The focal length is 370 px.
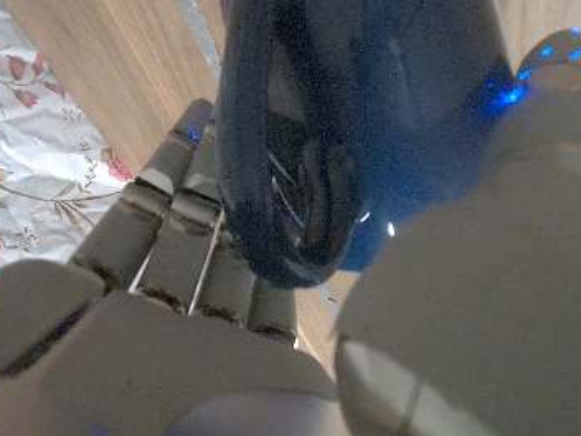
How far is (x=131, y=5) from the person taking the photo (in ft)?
0.915

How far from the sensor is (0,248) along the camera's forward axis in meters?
0.359

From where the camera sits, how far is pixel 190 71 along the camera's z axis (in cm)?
30.1

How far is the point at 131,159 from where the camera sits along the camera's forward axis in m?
0.450

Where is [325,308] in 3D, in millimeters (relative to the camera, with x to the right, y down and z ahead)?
(44, 110, 489)

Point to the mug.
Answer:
(355,70)

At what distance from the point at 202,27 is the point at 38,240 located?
0.300 m

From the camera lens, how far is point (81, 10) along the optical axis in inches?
12.03

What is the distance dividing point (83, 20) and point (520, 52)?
33.1 cm

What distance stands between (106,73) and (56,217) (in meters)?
0.172

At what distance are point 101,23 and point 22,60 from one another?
0.456 feet

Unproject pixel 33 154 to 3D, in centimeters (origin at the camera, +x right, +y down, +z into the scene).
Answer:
(-29.1, -6.6, 38.4)

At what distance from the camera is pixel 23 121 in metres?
0.373

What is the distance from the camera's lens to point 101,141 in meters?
0.447

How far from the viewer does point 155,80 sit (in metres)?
0.326
